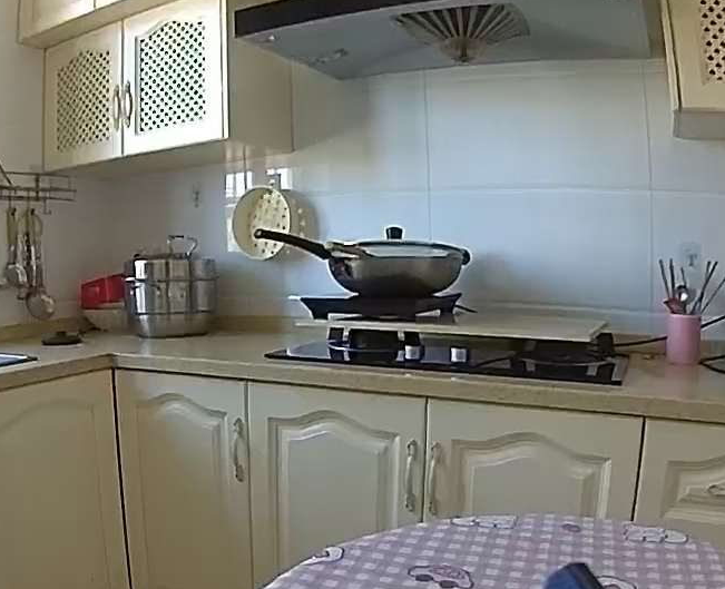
Quick one: depth of the surface at (186,75)? I need it in cm. Tell me briefly.
Approximately 180 cm.
Which sits further from the lens, the surface at (555,445) or the surface at (104,251)? Tell me briefly.
Farther: the surface at (104,251)
what is distance of the surface at (658,301) to the camera
I need it in cm. Tell me briefly.
The surface at (658,301) sits about 159 cm away.
At what distance from the camera does the surface at (205,372) appear? I need it in cm. Tell me briefly.
Approximately 149 cm.
How much distance separates the camera from the surface at (537,499)? I need it in cm. Tell me briefly.
Approximately 118 cm.
I want to know how far the surface at (238,66) is from the surface at (537,499). I need it in cm. Tell me briefly.
roughly 132 cm
How far is the surface at (238,66) from where the picture was taken? I need it in cm. Tell me briefly.
178 cm from the camera.
